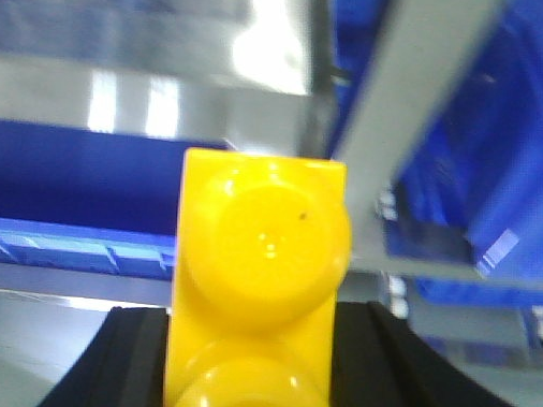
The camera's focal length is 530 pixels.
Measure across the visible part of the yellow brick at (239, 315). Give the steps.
Real size ≈ 3.0 cm
Edge pixels: (171, 312), (334, 321)
Size in the image = √((334 − 171)² + (321 − 312)²) = 163 px
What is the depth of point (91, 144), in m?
0.812
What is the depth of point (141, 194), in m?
0.789
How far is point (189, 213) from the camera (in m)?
0.093
